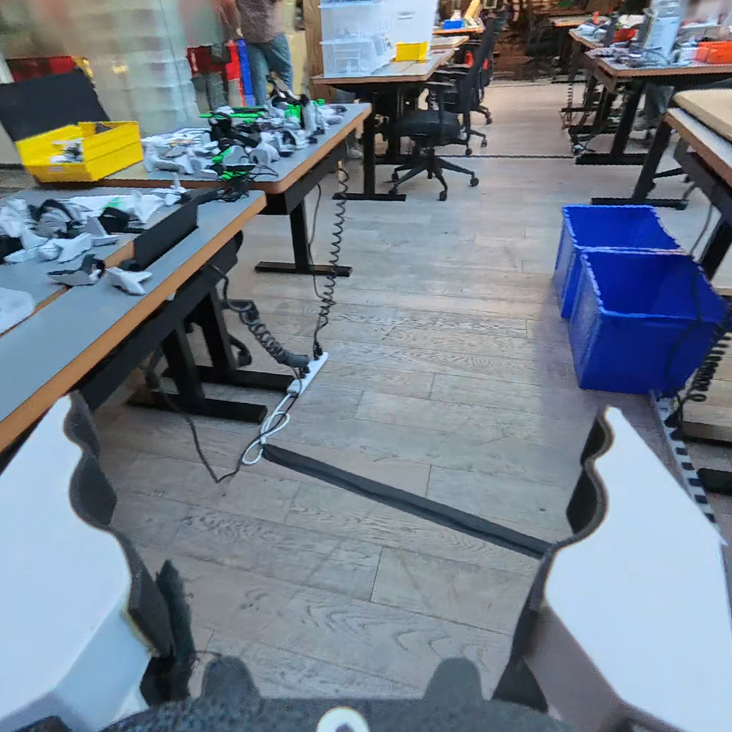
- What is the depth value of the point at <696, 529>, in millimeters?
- 82 mm
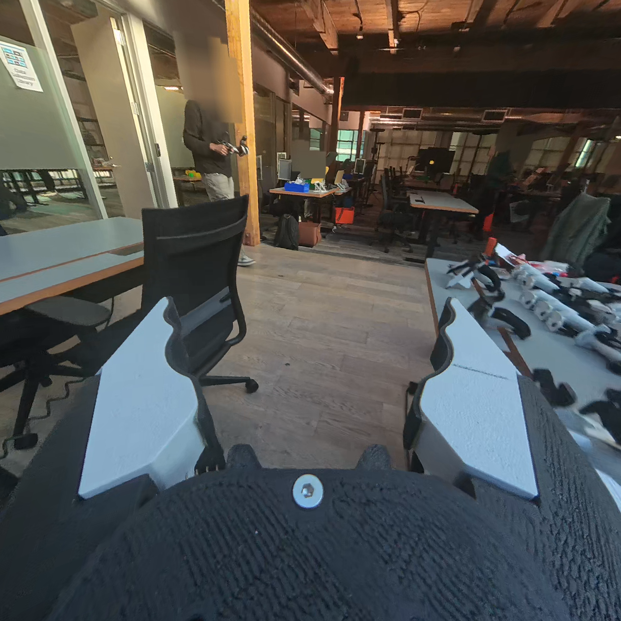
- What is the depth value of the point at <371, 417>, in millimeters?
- 1347 mm
